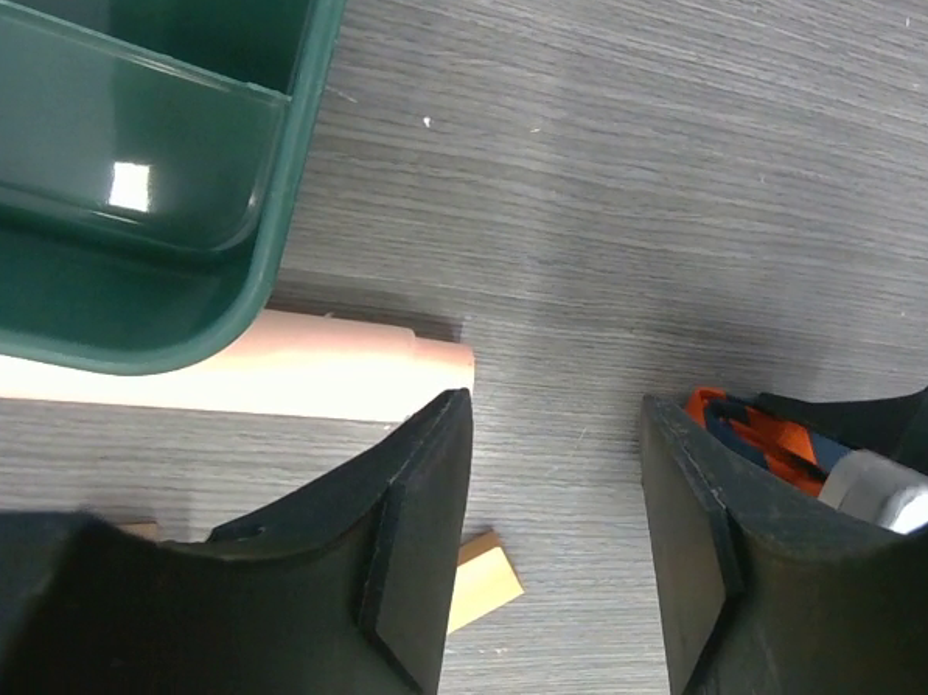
Q: If a text caption were centered exactly between the wooden block located at (488,586) and the small roll located at (310,367), on which side of the caption would the wooden block located at (488,586) be: left or right?
A: Right.
Q: If this photo were mirrored by mistake, on which side of the wooden block located at (488,586) would the small roll located at (310,367) appear, left or right?
A: Right.
Q: After a top-bottom mirror of this image, would the part of the dark green plastic tray located at (117,66) sit in the right or left half?
A: Left.
Q: Turned upside down by a half turn, would the image show the dark green plastic tray located at (117,66) in its right half?
A: Yes.
